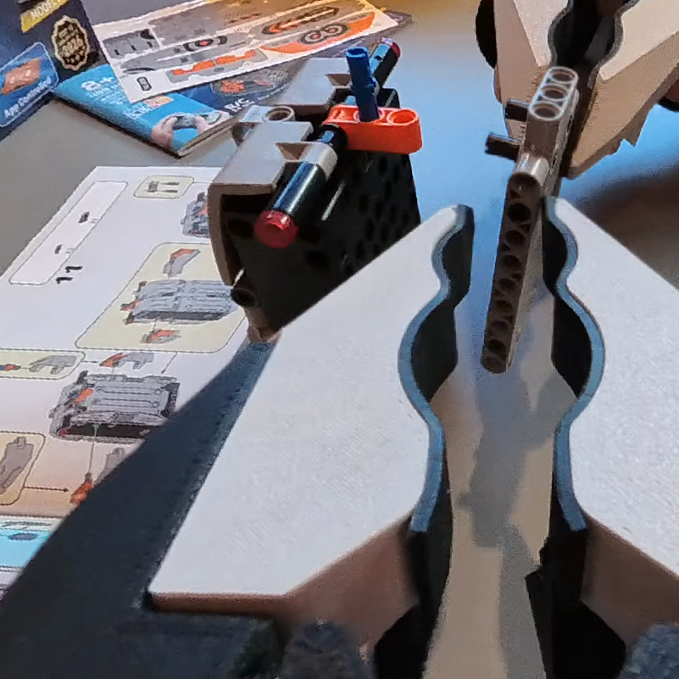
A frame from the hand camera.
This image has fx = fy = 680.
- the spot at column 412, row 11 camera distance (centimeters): 45.0
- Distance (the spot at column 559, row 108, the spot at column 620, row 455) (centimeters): 8.9
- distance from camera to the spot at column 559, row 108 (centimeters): 13.5
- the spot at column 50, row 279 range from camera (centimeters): 32.9
